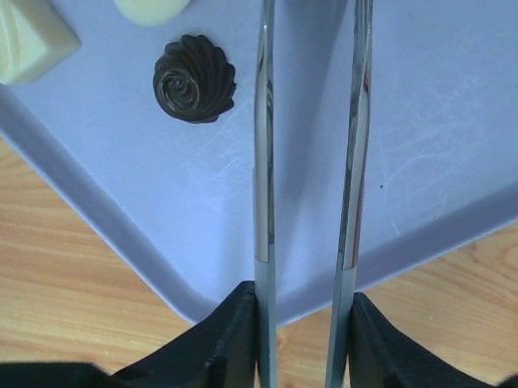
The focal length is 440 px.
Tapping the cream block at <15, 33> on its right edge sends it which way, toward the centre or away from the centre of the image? away from the centre
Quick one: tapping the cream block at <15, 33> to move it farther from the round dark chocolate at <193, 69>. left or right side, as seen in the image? right
